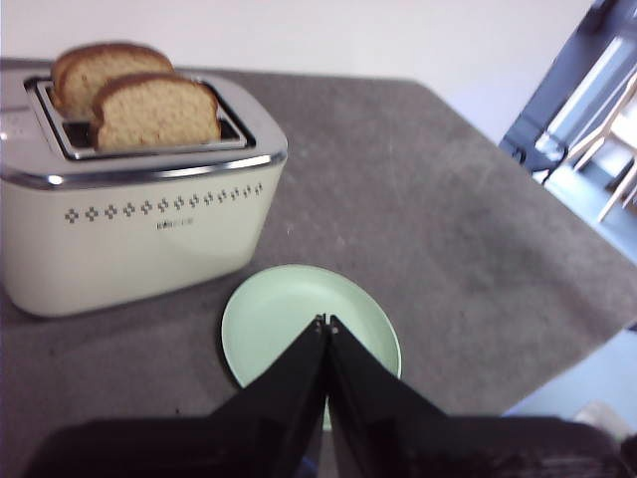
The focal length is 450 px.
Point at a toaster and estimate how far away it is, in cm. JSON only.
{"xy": [105, 229], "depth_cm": 36.2}
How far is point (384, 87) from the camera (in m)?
1.131
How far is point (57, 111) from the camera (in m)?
0.365
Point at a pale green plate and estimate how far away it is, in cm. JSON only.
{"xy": [275, 304], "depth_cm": 52.3}
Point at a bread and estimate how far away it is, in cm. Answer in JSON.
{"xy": [85, 69], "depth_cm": 37.1}
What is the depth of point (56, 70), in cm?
36.8
